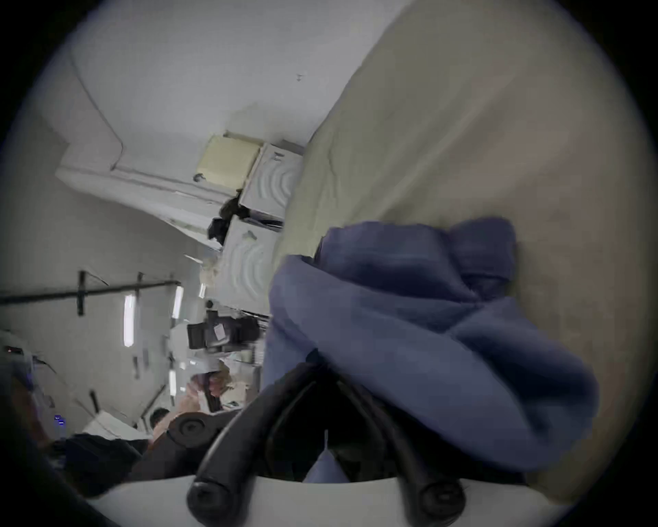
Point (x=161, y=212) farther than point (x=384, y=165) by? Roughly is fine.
1.8 m
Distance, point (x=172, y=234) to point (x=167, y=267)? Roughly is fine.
0.6 m
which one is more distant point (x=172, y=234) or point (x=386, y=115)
point (x=172, y=234)
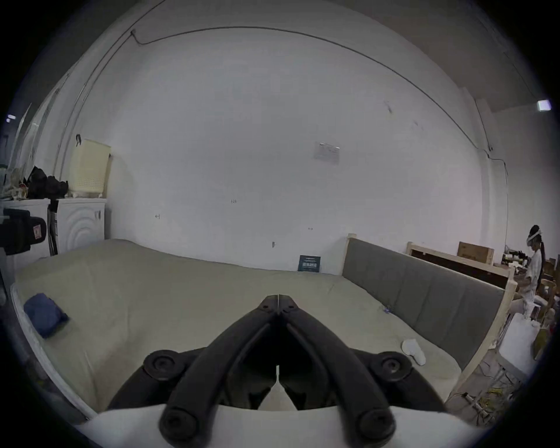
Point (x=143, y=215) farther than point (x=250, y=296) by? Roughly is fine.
0.4 m
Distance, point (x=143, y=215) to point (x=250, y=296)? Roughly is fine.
1.2 m
